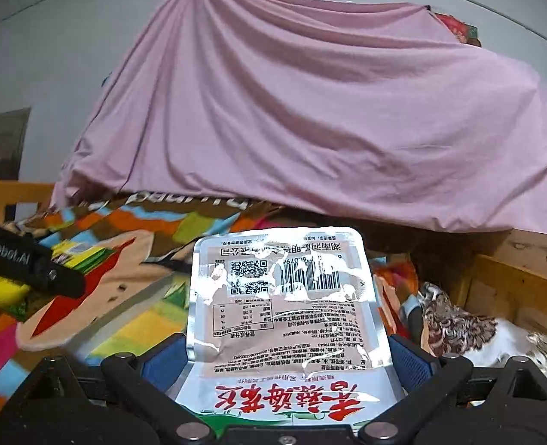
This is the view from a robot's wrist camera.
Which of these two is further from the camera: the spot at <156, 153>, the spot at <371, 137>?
spot at <156, 153>

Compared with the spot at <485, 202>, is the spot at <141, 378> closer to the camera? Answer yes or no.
yes

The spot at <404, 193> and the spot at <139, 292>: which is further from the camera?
spot at <404, 193>

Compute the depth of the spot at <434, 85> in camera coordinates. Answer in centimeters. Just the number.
61.5

